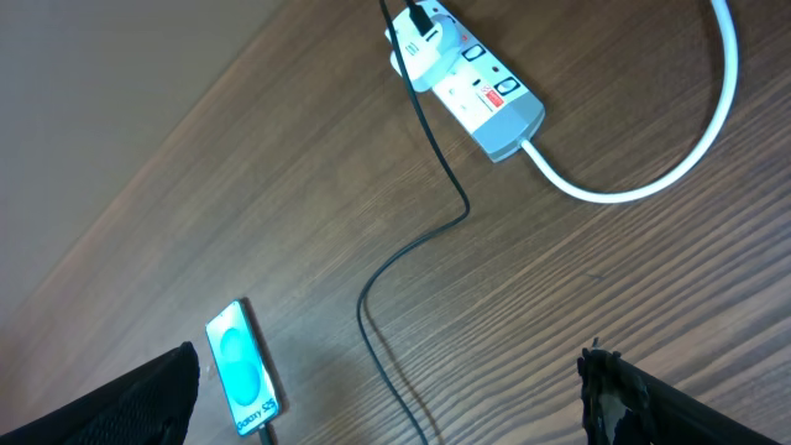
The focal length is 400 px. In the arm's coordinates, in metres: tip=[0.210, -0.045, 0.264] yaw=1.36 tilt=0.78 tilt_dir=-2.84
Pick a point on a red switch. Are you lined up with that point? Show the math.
Red switch: pixel (507, 84)
Where the gripper would land if it went straight down: (535, 333)
Error right in the image ~ -0.007 m
Error up in the image ~ 0.224 m
Image right, in the arm's axes = (cos(yaw), sin(yaw)) = (cos(1.36), sin(1.36)) = (0.209, 0.978)
Image up, in the arm's axes = (-sin(yaw), cos(yaw)) = (-0.978, 0.209)
Move = error right * image right + error up * image up = -0.007 * (0.209, 0.978) + 0.224 * (-0.978, 0.209) = (-0.221, 0.040) m
New position = tip + move = (0.210, -0.045) + (-0.221, 0.040) = (-0.011, -0.005) m
Length of the move = sqrt((-0.221)**2 + 0.040**2) = 0.225 m
Lined up (within 0.02 m)? 0.225 >= 0.02, so no
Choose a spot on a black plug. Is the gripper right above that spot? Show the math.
Black plug: pixel (427, 19)
Where the gripper would land if it went straight down: (535, 333)
Error right in the image ~ -0.068 m
Error up in the image ~ 0.283 m
Image right, in the arm's axes = (cos(yaw), sin(yaw)) = (cos(1.36), sin(1.36)) = (0.209, 0.978)
Image up, in the arm's axes = (-sin(yaw), cos(yaw)) = (-0.978, 0.209)
Move = error right * image right + error up * image up = -0.068 * (0.209, 0.978) + 0.283 * (-0.978, 0.209) = (-0.291, -0.007) m
New position = tip + move = (0.210, -0.045) + (-0.291, -0.007) = (-0.081, -0.052) m
Length of the move = sqrt((-0.291)**2 + (-0.007)**2) = 0.291 m
Lined up (within 0.02 m)? 0.291 >= 0.02, so no
